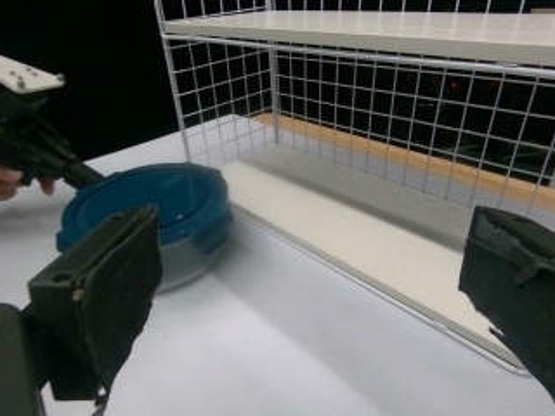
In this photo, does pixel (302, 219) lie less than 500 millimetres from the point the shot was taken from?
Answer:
yes
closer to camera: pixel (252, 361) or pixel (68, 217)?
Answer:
pixel (252, 361)
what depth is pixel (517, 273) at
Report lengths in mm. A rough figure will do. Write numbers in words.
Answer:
seventy-seven millimetres
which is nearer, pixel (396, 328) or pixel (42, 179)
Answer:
pixel (396, 328)
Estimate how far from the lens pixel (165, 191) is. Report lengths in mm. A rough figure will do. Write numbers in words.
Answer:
three hundred sixty-seven millimetres
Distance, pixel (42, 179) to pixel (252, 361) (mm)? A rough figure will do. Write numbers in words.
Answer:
two hundred ninety-seven millimetres
